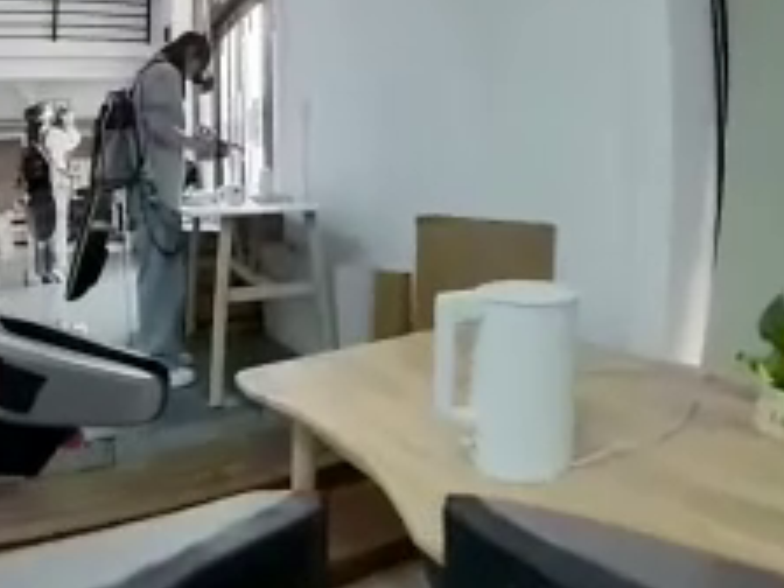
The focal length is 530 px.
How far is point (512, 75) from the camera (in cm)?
149.4
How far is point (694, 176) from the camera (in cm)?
114.2
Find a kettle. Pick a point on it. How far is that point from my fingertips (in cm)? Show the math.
Where the fingertips would meet: pixel (348, 482), depth ~ 10.7 cm
Kettle: pixel (519, 414), depth ~ 62.8 cm
Forward = object depth - fingertip depth = 62.8 - 10.7 = 52.1 cm
Right of the fingertips ~ 18.0 cm
Down from the fingertips ~ 17.2 cm
Distance = sqrt(forward**2 + right**2 + down**2) = sqrt(52.1**2 + 18.0**2 + 17.2**2) = 57.7 cm
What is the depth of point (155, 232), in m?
1.938
